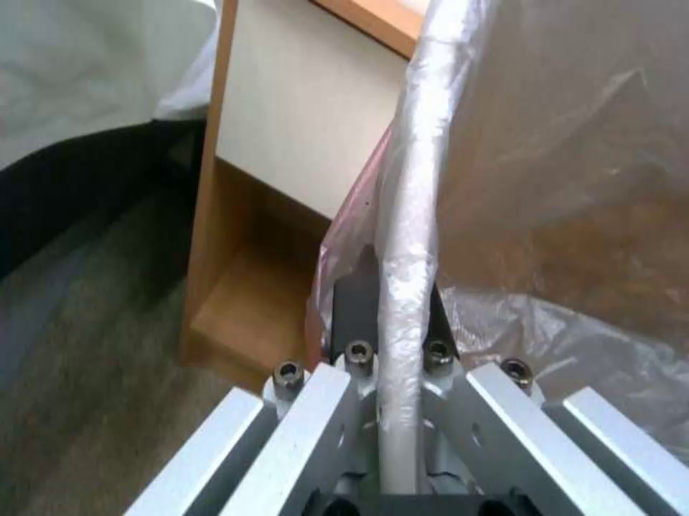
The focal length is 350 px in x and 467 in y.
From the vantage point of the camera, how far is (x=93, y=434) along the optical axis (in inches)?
17.29

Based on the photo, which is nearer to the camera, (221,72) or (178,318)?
(221,72)

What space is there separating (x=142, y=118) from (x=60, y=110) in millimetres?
53

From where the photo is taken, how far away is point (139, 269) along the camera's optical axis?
24.37 inches

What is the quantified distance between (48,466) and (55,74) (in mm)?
370

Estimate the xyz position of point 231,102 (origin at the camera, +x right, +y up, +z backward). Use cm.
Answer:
(-11.3, 11.5, -34.6)

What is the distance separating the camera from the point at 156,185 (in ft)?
2.494

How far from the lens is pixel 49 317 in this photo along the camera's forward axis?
500mm

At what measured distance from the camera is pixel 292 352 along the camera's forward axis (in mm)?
555

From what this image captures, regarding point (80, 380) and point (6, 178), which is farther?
point (80, 380)

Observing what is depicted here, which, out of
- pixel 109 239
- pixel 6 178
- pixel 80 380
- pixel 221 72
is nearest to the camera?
pixel 6 178

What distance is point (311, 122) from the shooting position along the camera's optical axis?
1.104ft

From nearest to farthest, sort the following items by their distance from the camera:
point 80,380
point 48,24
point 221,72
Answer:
1. point 48,24
2. point 221,72
3. point 80,380

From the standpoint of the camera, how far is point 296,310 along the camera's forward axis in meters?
0.608

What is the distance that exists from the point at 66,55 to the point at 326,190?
21.8cm

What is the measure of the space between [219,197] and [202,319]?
15.8cm

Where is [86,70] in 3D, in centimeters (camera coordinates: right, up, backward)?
(-16.5, 9.0, -22.2)

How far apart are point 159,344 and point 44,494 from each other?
7.60 inches

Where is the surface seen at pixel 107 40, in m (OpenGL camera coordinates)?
(-0.149, 0.102, -0.217)

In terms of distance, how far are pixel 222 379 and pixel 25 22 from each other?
43.8 cm

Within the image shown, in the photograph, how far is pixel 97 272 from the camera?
58.0cm

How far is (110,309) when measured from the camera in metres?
0.552

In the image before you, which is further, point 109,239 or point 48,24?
point 109,239
